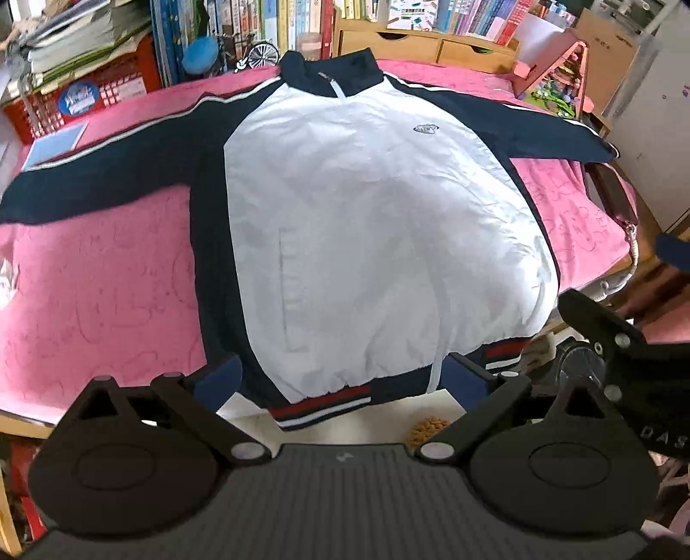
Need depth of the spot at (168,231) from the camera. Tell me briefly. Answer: Measured from the camera, the spot at (168,231) is 321 millimeters away.
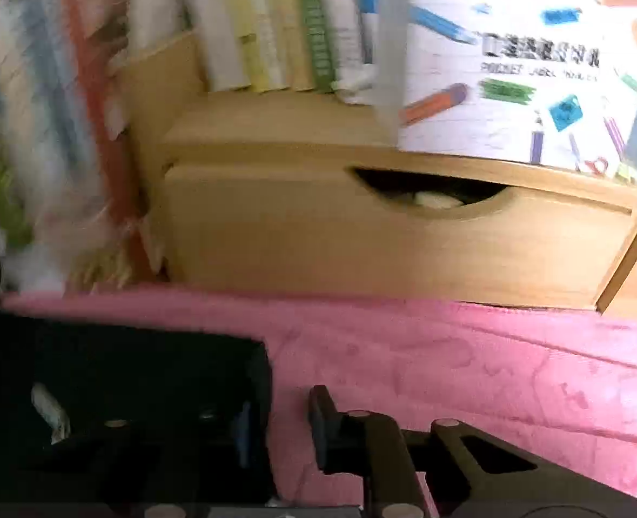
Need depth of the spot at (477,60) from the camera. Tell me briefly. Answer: Measured from the camera, the spot at (477,60) is 139 millimeters away.
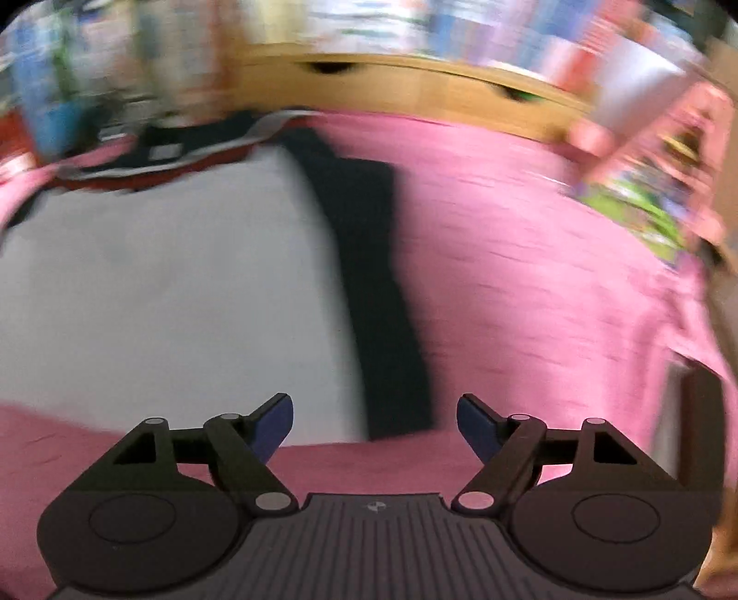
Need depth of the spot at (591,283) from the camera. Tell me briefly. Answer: Measured from the camera, the spot at (591,283) is 246 millimeters away.
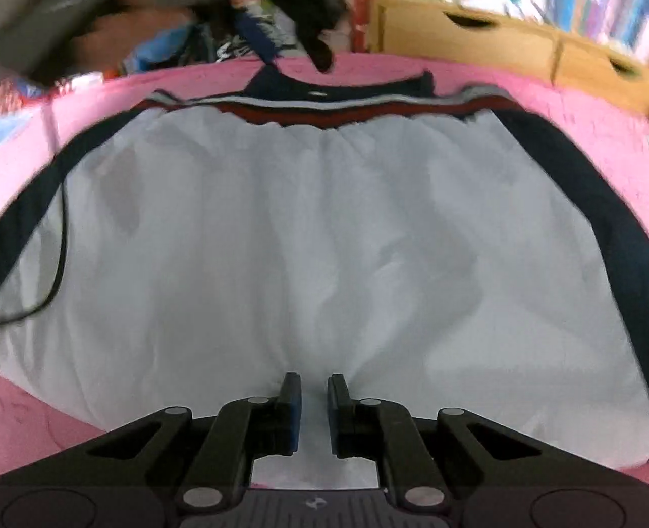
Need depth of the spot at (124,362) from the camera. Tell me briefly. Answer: Measured from the camera, the spot at (124,362) is 135 millimeters away.
